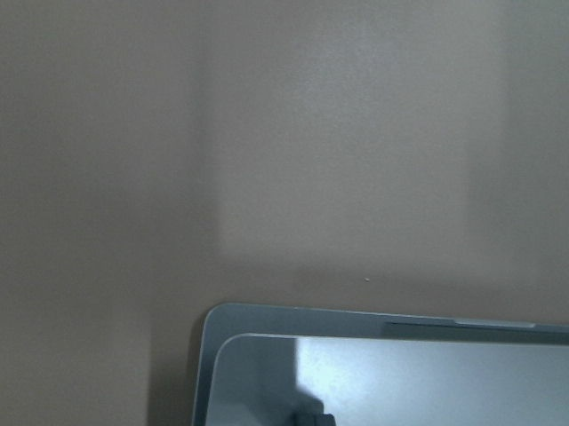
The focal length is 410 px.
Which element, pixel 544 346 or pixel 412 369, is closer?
pixel 412 369

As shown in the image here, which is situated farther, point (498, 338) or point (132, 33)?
point (498, 338)

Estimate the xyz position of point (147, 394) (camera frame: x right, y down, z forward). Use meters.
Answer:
(-0.059, 0.076, 0.176)

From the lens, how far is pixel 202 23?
7.35 inches

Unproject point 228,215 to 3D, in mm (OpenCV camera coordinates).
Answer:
(-26, 0, 188)

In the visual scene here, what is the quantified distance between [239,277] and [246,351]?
0.107 ft

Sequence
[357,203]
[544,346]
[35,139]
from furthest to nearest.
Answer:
[544,346]
[357,203]
[35,139]

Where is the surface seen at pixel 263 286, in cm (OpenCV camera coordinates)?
(-1.0, 3.3, 19.3)

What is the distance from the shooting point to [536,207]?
0.245 meters

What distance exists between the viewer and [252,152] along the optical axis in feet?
0.632

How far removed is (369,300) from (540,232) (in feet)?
0.395

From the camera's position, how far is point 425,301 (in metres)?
0.219

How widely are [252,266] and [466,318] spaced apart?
12.4cm

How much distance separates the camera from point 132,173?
17.6 centimetres

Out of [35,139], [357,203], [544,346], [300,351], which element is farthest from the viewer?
[544,346]

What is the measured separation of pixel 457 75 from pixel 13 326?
0.245 metres

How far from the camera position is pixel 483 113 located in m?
0.234

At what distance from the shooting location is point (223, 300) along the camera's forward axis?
0.612ft

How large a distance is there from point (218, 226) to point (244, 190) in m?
0.021

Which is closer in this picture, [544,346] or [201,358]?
[201,358]

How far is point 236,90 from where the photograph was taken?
7.51 inches

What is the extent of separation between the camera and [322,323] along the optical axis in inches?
7.55

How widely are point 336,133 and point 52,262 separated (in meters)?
0.139
